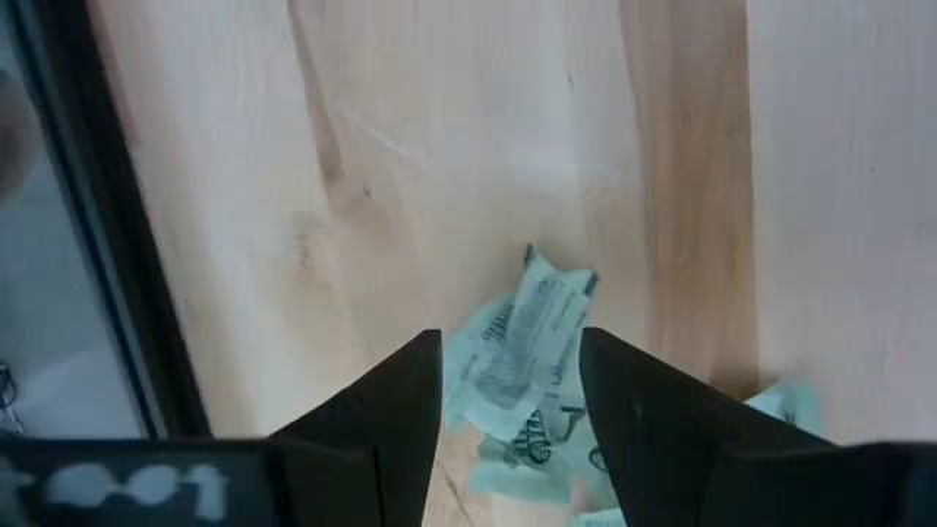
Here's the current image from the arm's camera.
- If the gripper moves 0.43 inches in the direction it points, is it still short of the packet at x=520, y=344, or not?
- Yes
